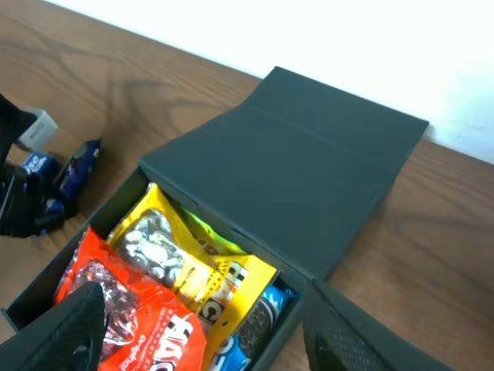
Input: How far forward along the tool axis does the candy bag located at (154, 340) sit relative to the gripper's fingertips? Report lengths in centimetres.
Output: 10.8 cm.
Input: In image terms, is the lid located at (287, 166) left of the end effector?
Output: No.
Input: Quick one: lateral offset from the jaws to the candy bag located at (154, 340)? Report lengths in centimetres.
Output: Left: 3.4 cm.
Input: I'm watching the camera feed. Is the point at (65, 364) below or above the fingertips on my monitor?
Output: Below.
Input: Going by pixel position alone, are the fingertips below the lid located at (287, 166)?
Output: Yes.
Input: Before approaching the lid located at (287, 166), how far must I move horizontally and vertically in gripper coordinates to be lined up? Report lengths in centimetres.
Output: Right: 8.9 cm, down: 5.5 cm.
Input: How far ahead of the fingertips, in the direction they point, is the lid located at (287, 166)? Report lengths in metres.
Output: 0.248 m.
